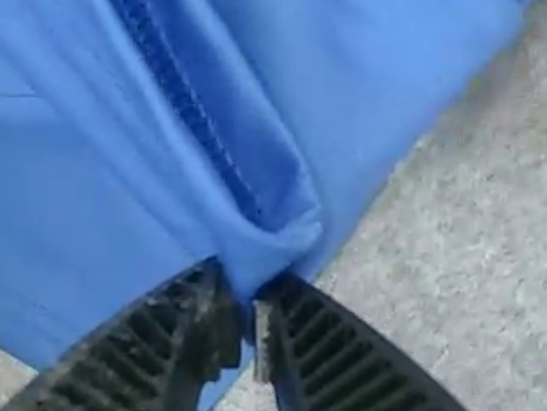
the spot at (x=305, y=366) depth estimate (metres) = 0.109
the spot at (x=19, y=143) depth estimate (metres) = 0.197
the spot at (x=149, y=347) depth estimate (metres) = 0.111
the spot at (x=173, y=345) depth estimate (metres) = 0.111
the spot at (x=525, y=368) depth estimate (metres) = 0.225
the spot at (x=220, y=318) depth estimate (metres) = 0.127
